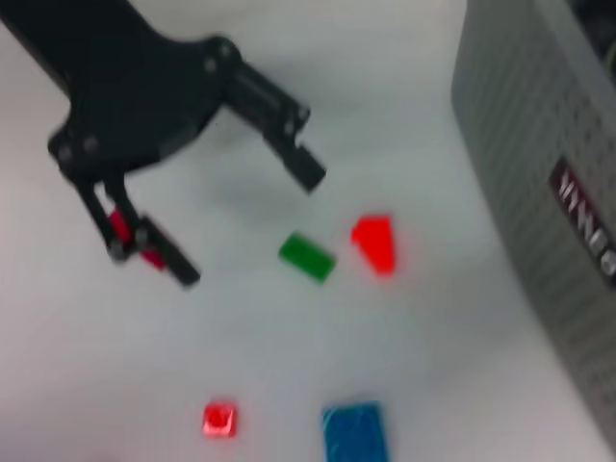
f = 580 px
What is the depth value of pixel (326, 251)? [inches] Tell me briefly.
Seen from the camera, pixel (326, 251) lies at a depth of 13.8in.
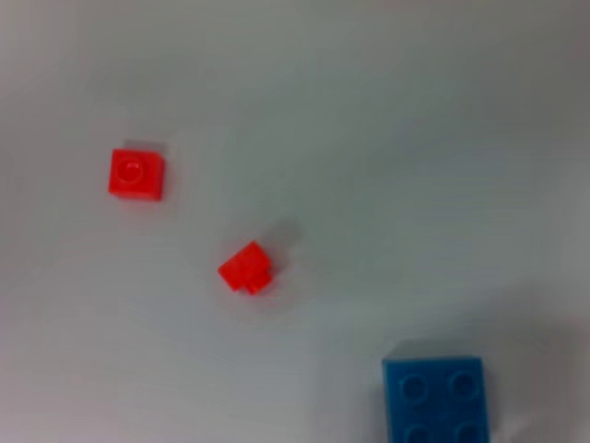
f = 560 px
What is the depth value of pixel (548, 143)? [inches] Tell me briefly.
Seen from the camera, pixel (548, 143) lies at a depth of 7.9in.
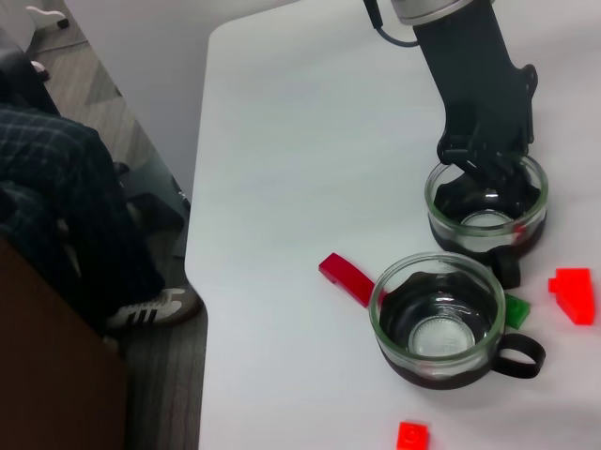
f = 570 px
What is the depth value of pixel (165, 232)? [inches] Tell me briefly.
Seen from the camera, pixel (165, 232) lies at a depth of 63.7in.
